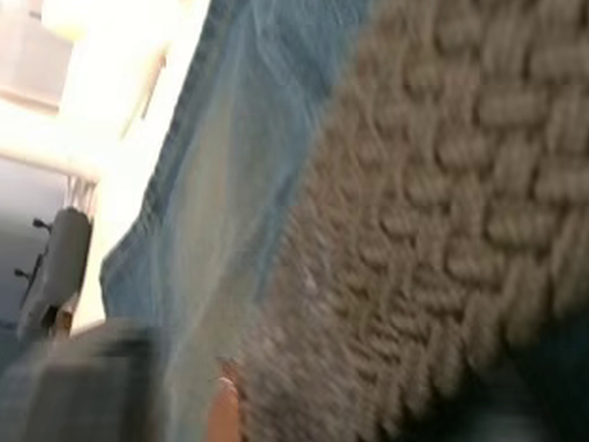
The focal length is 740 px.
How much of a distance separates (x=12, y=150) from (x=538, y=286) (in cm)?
73.6

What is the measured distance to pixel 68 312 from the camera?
74.3 centimetres

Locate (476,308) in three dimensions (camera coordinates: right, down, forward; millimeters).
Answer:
(15, 7, 63)

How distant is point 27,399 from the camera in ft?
0.214

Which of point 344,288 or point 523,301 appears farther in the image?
point 344,288

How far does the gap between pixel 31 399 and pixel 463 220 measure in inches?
1.64

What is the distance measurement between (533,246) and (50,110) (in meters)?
0.715

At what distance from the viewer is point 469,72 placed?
6.5 cm

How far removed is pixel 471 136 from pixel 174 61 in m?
0.530

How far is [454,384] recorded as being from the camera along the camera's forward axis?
0.067m

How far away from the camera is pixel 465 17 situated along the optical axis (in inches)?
2.56

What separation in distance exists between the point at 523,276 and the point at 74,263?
713 millimetres

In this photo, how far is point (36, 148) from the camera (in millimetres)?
736

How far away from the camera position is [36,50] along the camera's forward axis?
27.41 inches

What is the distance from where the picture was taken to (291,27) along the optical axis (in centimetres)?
22.5

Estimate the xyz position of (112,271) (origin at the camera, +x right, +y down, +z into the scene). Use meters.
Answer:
(-0.116, 0.032, 0.465)

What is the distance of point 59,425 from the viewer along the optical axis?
0.204ft

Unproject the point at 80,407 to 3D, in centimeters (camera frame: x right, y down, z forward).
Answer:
(-1.9, 1.7, 6.5)

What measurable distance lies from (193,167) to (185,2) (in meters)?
0.250
